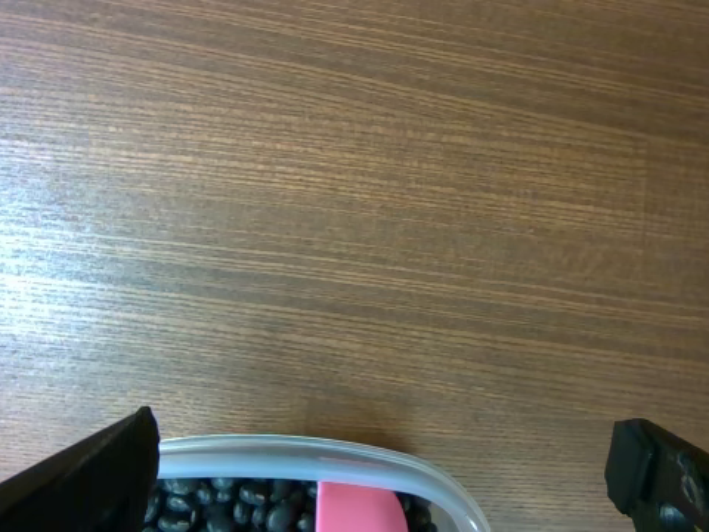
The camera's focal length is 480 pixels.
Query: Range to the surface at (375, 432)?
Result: The camera is 9.4 inches from the surface at (375, 432).
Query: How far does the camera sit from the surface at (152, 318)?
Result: Roughly 9.6 inches from the viewpoint.
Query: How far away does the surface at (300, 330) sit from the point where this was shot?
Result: 9.6 inches.
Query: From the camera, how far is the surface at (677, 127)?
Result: Maybe 9.7 inches.
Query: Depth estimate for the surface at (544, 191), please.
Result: 9.7 inches.
